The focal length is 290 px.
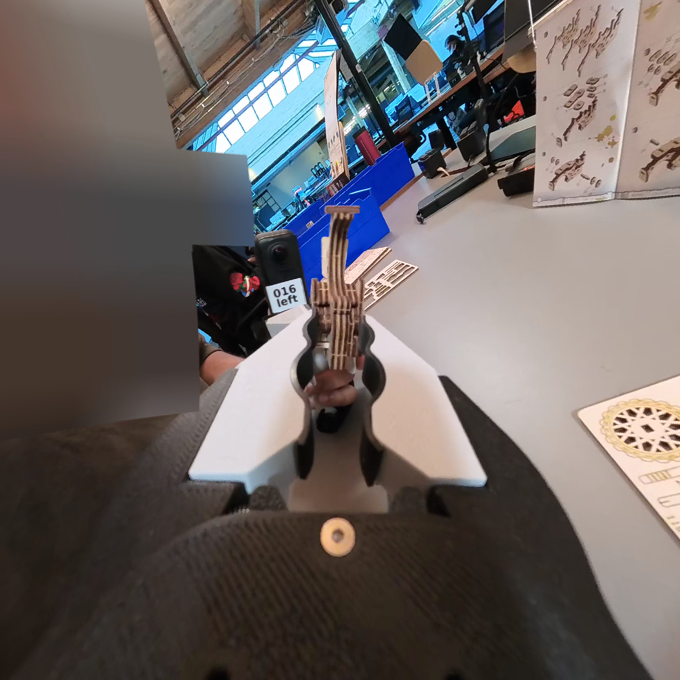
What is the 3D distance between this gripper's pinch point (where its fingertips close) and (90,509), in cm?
18.5

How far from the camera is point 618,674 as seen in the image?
3.9 centimetres

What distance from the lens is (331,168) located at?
1428 millimetres

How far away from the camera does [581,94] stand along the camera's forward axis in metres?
0.27

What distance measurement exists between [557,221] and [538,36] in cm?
17.8

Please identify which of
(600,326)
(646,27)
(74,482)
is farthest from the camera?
(646,27)

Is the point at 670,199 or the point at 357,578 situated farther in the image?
the point at 670,199

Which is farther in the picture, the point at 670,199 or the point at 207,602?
the point at 670,199

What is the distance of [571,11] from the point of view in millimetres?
251

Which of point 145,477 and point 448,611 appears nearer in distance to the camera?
point 448,611

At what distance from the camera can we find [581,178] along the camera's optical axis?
0.29 m

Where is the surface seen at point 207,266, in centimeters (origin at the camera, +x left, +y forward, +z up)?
(54.3, 116.9, 30.1)

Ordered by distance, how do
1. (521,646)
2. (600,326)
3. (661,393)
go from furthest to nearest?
1. (600,326)
2. (661,393)
3. (521,646)

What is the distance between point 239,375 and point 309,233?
2.428 ft

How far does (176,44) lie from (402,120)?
322.1cm

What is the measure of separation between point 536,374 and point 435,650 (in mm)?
200

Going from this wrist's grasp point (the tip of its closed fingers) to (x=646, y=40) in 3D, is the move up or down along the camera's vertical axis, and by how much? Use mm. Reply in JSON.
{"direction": "up", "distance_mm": 213}

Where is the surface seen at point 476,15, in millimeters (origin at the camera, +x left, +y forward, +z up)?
(-768, 1605, 1826)

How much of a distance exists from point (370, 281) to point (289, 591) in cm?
48.5

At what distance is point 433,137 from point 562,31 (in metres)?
0.56

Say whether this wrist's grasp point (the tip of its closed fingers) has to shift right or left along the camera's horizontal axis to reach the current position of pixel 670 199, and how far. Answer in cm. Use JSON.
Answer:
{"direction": "right", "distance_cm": 26.7}

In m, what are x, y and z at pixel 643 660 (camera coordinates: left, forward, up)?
(-0.104, 0.098, -0.110)

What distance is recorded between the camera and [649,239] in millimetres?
216

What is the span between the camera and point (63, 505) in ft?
0.51

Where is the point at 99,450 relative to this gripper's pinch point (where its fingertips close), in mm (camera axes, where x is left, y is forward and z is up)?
(175, 55, -95)

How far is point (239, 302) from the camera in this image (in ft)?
3.97

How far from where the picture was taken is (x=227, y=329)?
4.144 ft
